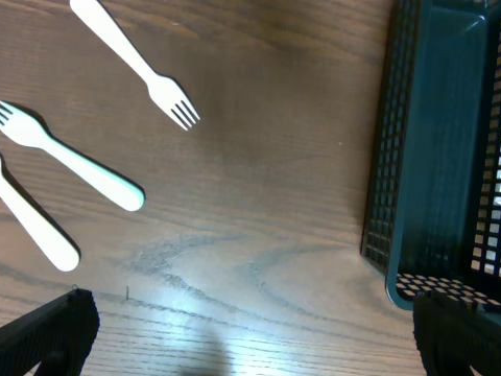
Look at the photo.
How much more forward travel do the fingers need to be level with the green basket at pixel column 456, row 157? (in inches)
It's 9.7 in.
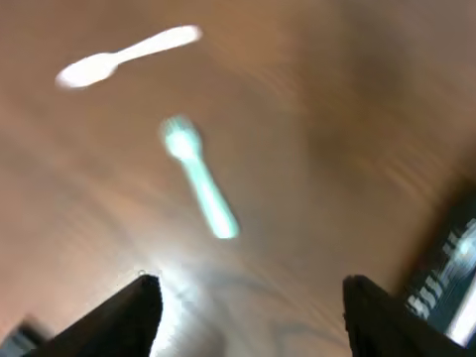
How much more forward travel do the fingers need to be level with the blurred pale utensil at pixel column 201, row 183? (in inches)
It's 10.7 in.
